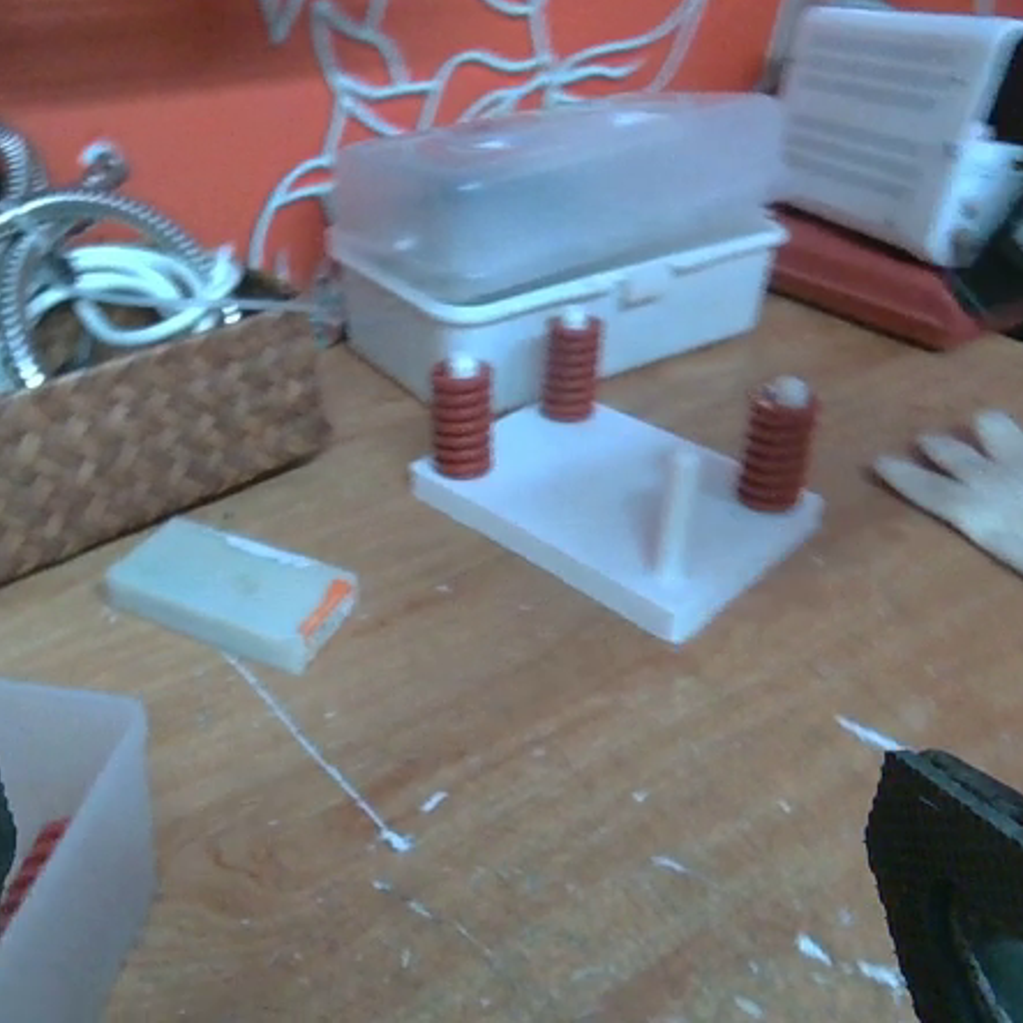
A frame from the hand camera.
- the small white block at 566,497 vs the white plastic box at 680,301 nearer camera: small white block
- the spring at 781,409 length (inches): 2.4
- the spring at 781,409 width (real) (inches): 1.0
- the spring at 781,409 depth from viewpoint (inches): 15.1
